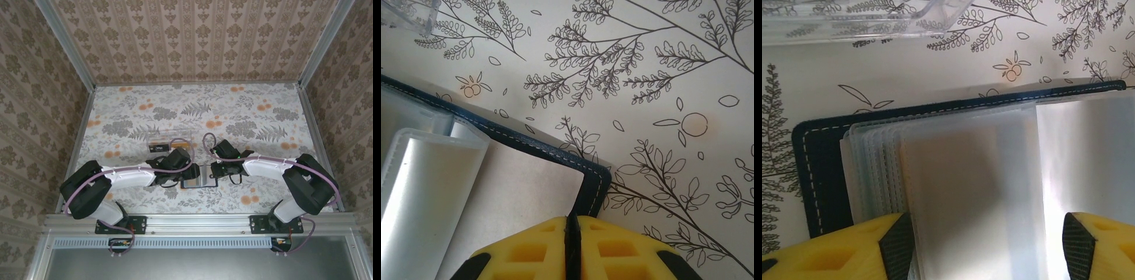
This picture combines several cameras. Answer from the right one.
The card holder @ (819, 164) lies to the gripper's left.
